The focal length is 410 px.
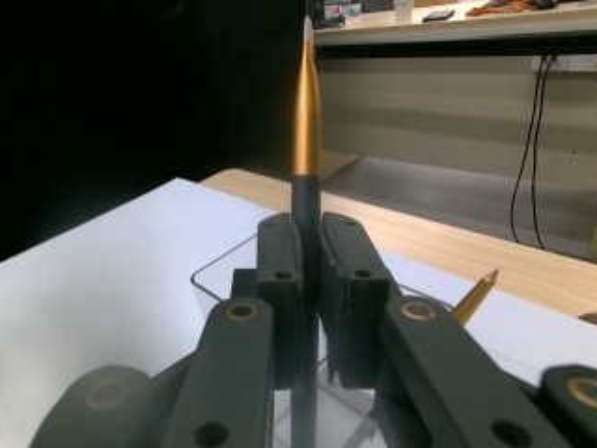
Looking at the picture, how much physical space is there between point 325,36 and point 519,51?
62.9 cm

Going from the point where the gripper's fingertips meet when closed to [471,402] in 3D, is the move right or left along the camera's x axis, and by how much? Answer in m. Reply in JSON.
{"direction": "right", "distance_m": 0.020}

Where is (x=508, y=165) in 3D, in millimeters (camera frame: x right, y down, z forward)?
(674, -190, 1348)

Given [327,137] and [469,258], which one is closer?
[469,258]

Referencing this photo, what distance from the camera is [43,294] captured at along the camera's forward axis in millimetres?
395

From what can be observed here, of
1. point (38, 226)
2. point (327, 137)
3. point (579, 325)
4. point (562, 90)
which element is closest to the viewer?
point (579, 325)

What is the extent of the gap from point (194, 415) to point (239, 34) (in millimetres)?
1416

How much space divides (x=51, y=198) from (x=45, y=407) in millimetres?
922

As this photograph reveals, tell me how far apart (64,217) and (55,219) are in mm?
24

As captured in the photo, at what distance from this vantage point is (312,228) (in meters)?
0.096

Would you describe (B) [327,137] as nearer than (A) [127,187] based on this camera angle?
No

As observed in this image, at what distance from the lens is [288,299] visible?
76 millimetres

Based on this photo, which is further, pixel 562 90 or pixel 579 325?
pixel 562 90

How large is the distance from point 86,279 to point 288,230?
388 millimetres

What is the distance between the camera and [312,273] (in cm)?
9.5

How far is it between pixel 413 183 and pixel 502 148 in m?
0.574

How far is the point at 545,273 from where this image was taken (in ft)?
1.211

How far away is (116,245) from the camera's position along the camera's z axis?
1.512 feet

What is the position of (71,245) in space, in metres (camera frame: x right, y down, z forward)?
(-0.276, 0.026, 0.474)

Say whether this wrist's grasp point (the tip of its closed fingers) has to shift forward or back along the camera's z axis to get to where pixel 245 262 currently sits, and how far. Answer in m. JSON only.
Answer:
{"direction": "forward", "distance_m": 0.129}

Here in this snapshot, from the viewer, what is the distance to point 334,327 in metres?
0.081

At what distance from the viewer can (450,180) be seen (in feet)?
6.099

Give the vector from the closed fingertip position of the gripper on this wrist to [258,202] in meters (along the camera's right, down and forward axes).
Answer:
(-0.057, -0.035, 0.437)

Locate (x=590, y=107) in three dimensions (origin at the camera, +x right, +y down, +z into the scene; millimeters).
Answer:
(794, -319, 1152)

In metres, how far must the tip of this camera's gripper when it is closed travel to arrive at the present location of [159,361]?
0.241

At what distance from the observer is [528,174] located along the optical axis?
1.331 m

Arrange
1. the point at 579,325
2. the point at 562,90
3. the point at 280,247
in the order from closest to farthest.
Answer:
1. the point at 280,247
2. the point at 579,325
3. the point at 562,90
